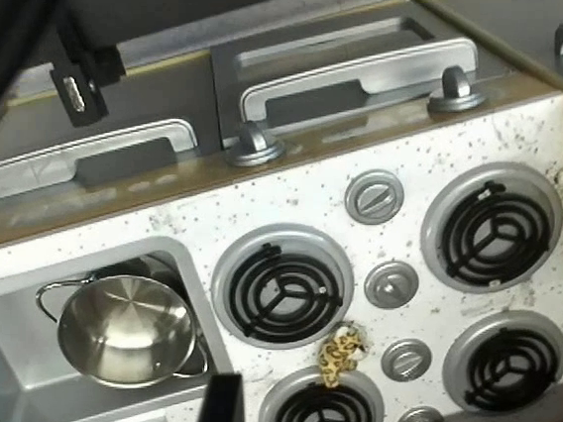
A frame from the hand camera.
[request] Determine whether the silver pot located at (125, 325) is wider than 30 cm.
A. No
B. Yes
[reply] A. No
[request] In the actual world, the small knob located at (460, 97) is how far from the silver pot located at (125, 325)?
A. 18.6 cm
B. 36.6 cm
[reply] B. 36.6 cm
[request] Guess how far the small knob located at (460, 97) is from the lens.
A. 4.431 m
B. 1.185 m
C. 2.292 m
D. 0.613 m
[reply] D. 0.613 m
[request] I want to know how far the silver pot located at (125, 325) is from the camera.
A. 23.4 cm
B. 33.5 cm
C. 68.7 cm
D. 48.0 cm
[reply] C. 68.7 cm
